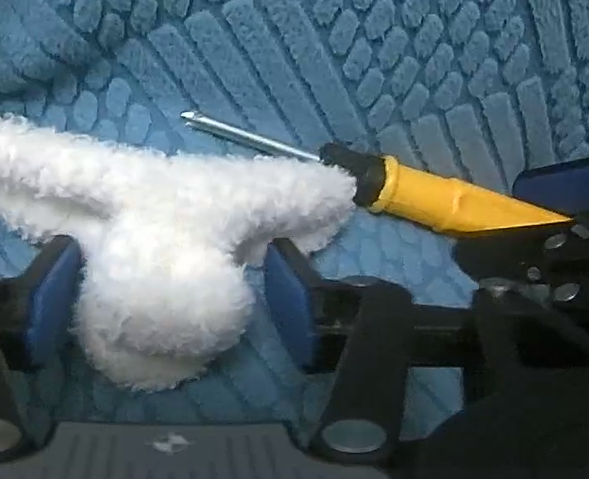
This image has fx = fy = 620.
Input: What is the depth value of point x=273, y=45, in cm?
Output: Approximately 16.4 cm.
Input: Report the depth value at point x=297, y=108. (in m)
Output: Roughly 0.182 m.
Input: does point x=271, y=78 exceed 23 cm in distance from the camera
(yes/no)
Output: No
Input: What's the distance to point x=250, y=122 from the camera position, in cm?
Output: I'd say 18.4 cm.
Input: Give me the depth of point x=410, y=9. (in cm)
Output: Close to 15.6 cm.
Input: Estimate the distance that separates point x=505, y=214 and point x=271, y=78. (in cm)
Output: Roughly 9.2 cm.
